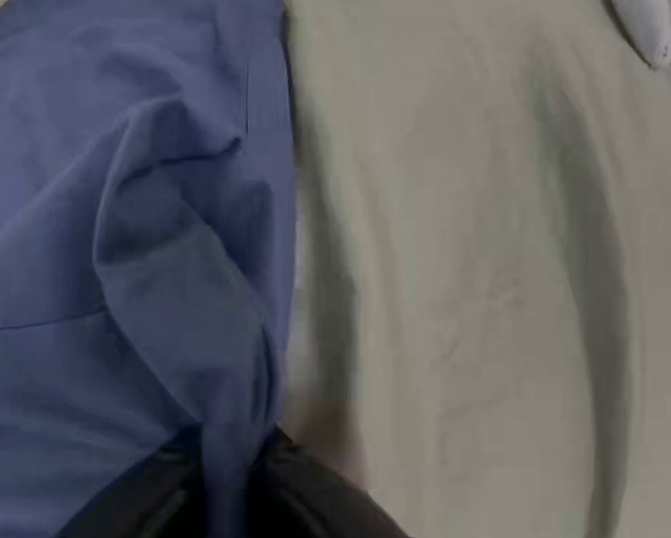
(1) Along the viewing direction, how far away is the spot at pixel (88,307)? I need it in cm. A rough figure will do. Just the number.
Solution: 13
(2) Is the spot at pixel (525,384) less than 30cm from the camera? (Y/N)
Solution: Y.
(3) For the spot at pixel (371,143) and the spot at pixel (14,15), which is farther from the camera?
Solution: spot at pixel (14,15)
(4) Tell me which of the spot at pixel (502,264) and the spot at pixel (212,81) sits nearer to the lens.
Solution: spot at pixel (502,264)
